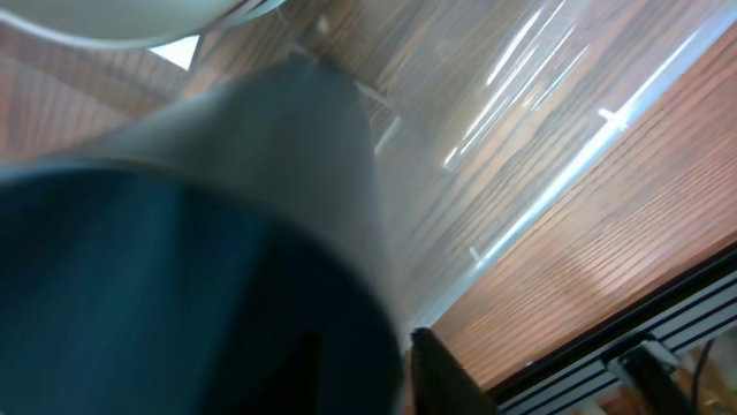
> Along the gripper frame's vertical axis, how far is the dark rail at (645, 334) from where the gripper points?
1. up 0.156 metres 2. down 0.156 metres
2.
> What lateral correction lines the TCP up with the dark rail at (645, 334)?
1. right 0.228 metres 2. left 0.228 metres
1.
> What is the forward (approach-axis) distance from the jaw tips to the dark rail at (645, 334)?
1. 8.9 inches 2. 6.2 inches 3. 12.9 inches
2.
